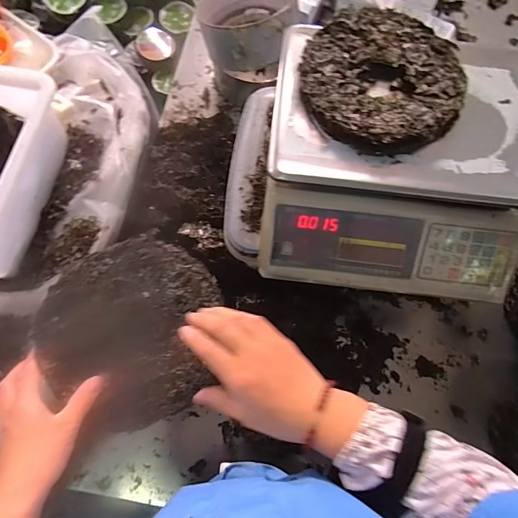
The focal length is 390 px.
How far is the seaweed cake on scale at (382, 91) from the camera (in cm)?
47.0
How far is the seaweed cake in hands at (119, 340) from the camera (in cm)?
42.3
